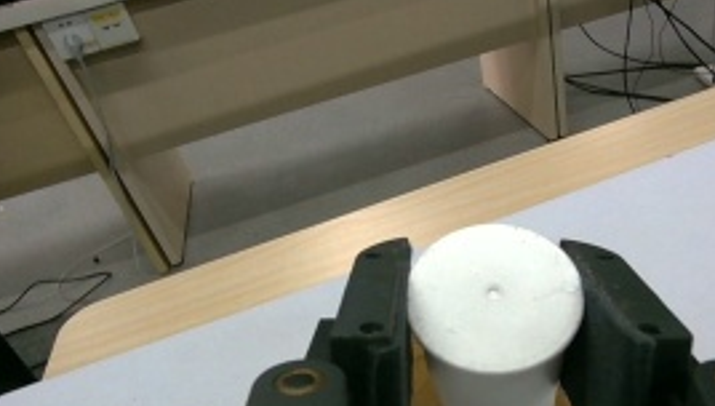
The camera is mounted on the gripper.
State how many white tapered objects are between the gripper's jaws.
One
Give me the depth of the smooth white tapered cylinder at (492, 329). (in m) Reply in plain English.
In camera coordinates, the smooth white tapered cylinder at (492, 329) has a depth of 0.09 m.
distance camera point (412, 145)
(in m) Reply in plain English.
Seen from the camera, point (412, 145) lies at a depth of 2.00 m.
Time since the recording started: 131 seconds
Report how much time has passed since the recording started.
131 seconds
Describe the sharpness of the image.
The image is slightly soft and low in resolution, but the main shapes are clear.
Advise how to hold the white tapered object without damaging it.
Grip its sides gently
